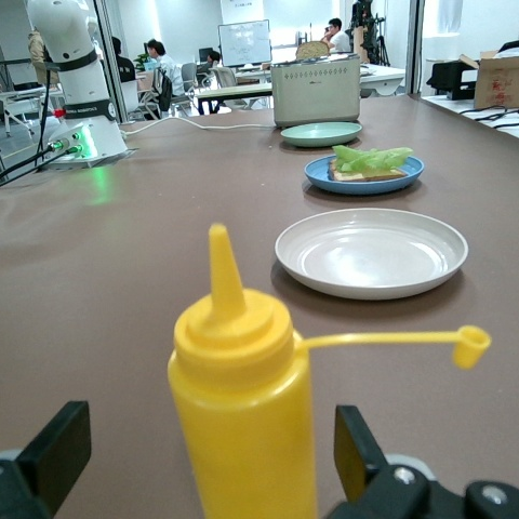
Q: Vector, fingertips to the bottle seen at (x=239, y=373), camera axes x right, y down, z forward, cm.
A: (1.0, -2.7, -4.4)
